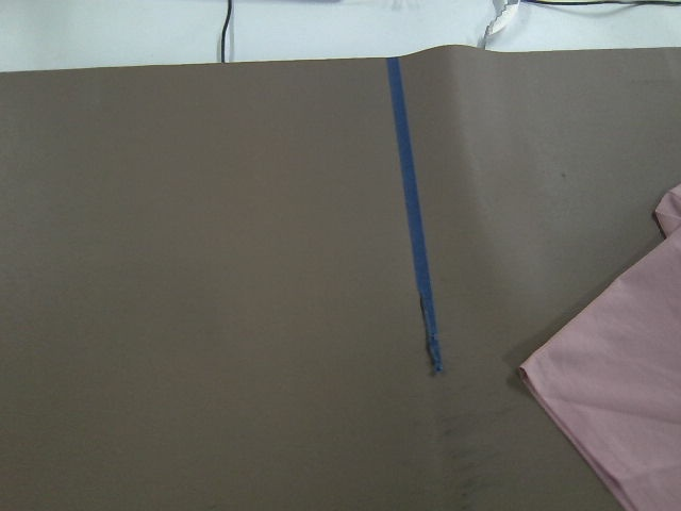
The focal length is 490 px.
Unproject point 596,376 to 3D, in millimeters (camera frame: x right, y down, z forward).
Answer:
(173, 80, 336)

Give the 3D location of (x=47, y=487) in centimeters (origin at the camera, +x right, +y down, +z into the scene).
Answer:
(-17.6, 13.7, 29.6)

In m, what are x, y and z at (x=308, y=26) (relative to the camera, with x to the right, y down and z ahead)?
(-0.036, -0.254, 0.540)

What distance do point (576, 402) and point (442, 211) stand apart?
15.9 cm

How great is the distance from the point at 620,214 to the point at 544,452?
7.37 inches

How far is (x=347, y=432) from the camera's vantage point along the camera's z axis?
0.315 m

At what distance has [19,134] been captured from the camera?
14.45 inches

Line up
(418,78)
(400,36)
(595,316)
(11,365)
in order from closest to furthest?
(11,365), (595,316), (418,78), (400,36)

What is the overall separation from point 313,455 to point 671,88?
1.350 feet

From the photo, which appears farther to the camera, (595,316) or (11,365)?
(595,316)

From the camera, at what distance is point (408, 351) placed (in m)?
0.333

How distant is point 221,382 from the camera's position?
320 mm

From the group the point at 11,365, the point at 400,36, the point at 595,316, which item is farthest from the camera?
the point at 400,36

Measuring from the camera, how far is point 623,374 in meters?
0.337

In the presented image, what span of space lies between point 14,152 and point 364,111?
263 millimetres

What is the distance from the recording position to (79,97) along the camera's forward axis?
380 millimetres

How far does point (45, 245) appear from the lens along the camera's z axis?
0.342m

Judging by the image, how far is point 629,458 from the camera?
320 mm

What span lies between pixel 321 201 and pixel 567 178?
7.52 inches

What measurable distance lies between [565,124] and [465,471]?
0.907 feet

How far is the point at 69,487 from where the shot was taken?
296 mm

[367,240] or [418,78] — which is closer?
[367,240]
